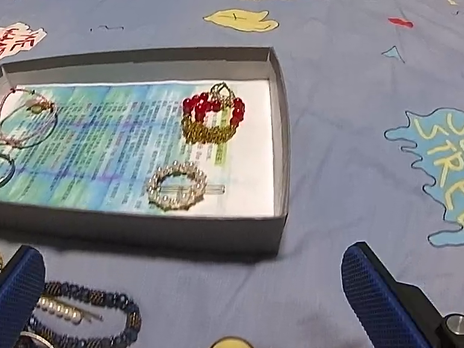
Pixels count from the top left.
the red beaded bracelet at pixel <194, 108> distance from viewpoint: 314 mm.
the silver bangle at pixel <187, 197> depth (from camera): 240 mm.
